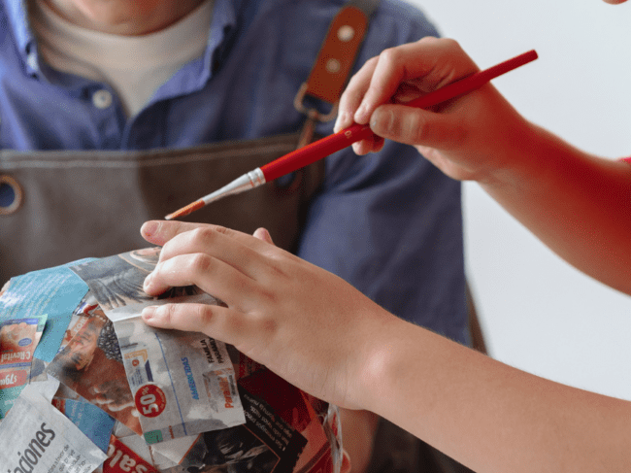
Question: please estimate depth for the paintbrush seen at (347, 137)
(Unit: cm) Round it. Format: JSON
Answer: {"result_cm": 54}

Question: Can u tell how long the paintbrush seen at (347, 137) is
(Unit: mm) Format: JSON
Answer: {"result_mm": 191}

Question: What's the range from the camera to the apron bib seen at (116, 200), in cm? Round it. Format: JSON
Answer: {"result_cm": 68}

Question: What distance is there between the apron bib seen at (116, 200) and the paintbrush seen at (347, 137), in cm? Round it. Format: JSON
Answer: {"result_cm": 19}

